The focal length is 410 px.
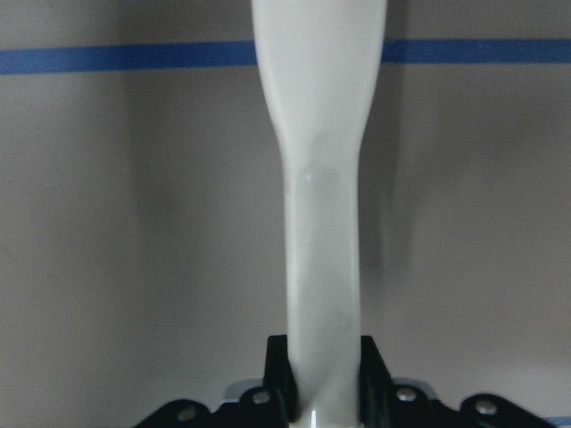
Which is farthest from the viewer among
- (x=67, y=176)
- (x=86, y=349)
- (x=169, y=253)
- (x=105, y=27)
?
(x=86, y=349)

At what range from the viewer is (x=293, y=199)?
0.133 meters

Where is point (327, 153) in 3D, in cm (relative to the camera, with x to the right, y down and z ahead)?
(1.3, -2.0, 13.1)

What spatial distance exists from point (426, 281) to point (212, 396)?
154mm

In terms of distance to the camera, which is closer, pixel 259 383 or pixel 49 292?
pixel 49 292

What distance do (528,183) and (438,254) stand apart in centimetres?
5.7

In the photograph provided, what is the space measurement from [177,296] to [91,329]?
57 mm

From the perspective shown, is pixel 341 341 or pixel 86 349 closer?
pixel 341 341

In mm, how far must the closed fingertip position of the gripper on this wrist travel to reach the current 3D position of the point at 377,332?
98

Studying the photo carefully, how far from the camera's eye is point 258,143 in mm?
194

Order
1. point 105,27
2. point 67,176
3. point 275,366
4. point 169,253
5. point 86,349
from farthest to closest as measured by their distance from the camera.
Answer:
point 86,349 → point 169,253 → point 67,176 → point 105,27 → point 275,366

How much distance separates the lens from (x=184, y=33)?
17.3 centimetres

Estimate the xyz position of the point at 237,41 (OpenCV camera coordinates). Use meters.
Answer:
(-0.021, -0.074, 0.175)

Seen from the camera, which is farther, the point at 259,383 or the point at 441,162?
the point at 259,383

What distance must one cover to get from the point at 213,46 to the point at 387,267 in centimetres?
14.2

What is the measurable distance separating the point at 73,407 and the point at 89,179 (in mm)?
165

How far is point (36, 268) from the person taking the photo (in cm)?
22.2

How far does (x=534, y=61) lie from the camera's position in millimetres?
182

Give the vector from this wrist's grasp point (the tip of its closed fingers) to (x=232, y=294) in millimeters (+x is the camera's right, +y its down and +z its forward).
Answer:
(-44, -13, 72)

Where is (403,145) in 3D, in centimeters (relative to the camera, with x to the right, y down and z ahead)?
(5.5, -3.3, 19.7)

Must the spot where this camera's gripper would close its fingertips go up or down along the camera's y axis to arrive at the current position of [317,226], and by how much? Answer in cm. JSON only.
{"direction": "up", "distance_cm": 5.4}

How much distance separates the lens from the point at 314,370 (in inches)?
5.25

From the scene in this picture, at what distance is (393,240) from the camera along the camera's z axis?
22.0 centimetres

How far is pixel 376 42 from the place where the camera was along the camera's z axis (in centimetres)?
13.0

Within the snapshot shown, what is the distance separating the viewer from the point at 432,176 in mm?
205

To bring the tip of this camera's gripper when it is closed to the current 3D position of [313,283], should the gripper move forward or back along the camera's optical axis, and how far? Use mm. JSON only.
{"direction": "back", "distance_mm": 28}

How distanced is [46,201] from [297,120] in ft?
0.476
